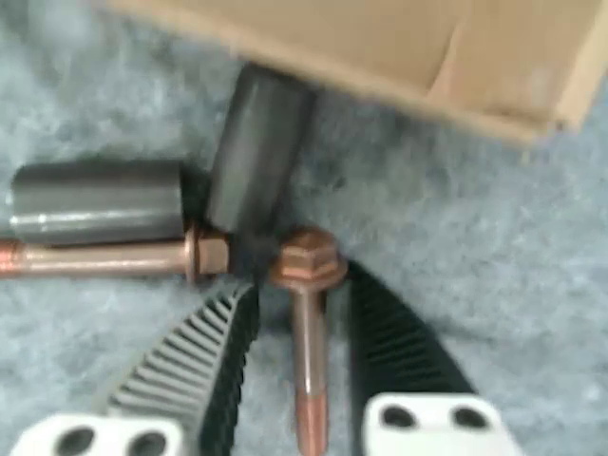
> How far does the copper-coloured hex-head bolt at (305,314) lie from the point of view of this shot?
112 millimetres
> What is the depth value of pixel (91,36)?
102 millimetres
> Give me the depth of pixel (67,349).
119 millimetres
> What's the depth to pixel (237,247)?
117 millimetres
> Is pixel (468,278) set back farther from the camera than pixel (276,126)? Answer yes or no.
Yes
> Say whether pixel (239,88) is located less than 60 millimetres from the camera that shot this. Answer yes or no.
No
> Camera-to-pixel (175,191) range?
98 millimetres
